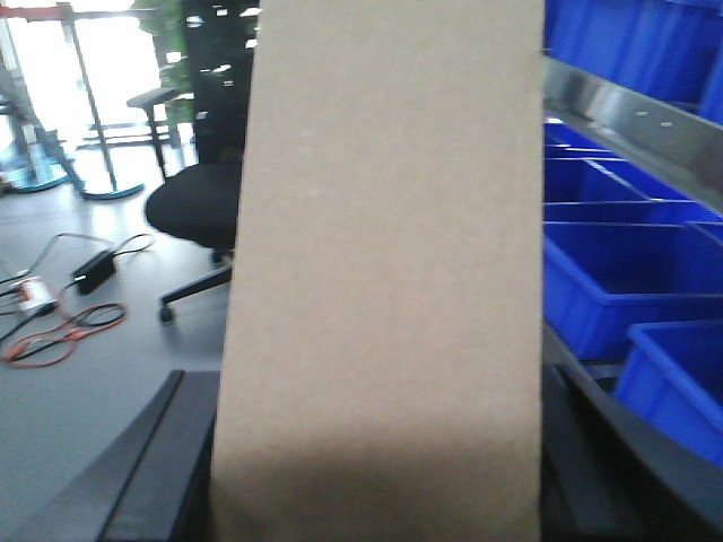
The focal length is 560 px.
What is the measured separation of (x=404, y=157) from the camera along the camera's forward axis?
0.279 ft

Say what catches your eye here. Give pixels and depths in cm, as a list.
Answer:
- plain tan cardboard box (384, 226): 8.2 cm

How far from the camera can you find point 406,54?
0.089m

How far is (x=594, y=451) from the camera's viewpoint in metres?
0.084

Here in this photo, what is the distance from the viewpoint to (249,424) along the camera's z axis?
3.07 inches

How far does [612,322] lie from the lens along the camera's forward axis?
3.659ft

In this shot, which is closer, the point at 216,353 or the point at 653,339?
the point at 653,339

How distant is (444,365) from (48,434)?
168.2 cm

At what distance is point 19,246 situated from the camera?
7.709 ft

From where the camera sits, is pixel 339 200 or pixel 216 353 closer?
pixel 339 200

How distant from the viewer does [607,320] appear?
1117mm

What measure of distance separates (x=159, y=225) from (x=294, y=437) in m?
1.546

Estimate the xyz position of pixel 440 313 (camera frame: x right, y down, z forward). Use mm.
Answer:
(11, 9, 80)

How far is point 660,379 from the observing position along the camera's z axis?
99.7 centimetres

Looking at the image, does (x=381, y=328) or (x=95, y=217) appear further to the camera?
(x=95, y=217)

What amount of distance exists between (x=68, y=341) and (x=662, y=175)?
1738 mm

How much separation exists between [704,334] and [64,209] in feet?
8.520

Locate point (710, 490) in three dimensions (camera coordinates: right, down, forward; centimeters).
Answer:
(4.1, 2.8, 6.6)
